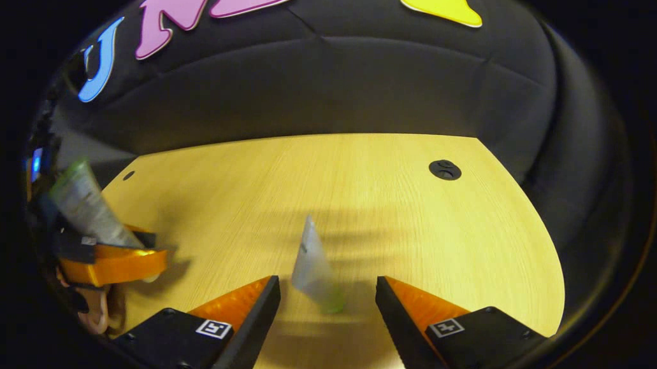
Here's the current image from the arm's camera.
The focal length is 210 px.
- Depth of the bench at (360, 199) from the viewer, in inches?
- Looks like 10.4 in.
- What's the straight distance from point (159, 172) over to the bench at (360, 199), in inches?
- About 20.2 in apart.
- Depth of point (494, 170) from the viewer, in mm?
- 280 mm from the camera.
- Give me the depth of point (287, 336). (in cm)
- Depth: 13.0 cm.
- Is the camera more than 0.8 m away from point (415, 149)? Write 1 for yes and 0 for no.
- 0
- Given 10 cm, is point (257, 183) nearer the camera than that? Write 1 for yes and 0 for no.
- 0
